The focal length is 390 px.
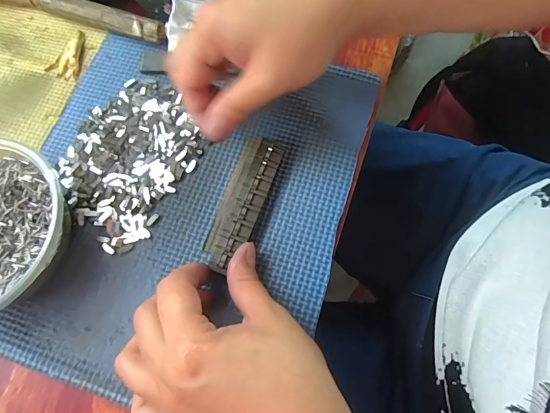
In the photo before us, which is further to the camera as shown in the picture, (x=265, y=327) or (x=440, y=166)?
(x=440, y=166)

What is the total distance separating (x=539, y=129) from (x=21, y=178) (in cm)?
64.5

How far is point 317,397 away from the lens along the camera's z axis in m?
0.184

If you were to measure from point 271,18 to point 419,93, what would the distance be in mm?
662

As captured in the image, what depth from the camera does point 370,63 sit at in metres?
0.318

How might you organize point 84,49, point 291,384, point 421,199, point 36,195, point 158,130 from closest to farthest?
1. point 291,384
2. point 36,195
3. point 158,130
4. point 84,49
5. point 421,199

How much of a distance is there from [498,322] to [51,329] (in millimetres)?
294

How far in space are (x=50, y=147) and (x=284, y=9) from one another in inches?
8.22

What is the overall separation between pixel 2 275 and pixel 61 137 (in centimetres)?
11.5

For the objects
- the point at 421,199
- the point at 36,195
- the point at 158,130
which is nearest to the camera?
the point at 36,195

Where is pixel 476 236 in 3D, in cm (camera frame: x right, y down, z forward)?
(16.7, 2.5, 31.7)

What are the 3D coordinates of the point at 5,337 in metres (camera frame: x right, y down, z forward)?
(-0.174, 0.085, 0.255)

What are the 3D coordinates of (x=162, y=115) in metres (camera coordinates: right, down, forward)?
(-0.083, -0.067, 0.287)

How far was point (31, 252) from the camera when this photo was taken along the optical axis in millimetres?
244

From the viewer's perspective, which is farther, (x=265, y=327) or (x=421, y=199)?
(x=421, y=199)

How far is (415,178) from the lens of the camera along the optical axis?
0.393m

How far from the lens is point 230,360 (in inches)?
7.18

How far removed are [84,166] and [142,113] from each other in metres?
0.056

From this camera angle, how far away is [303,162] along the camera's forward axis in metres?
0.281

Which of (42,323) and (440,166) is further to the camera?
(440,166)

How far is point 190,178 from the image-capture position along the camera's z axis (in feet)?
0.929

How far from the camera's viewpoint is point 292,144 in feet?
0.942

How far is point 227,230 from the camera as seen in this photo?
25.5 cm
